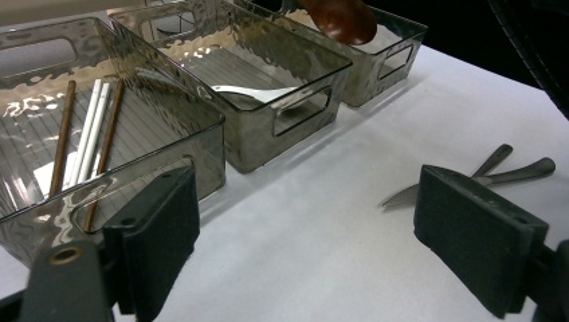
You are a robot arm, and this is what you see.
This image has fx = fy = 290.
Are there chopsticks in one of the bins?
Yes, there are chopsticks in the bin on the left.
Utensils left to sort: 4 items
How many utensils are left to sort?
4 items
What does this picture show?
A robot or hand-held gripper's dark jaws are over a white table with clear grey bins holding chopsticks and other items, and some metal cutlery lying on the table.
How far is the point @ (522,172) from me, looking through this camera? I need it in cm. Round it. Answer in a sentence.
I'd estimate 32 centimetres.
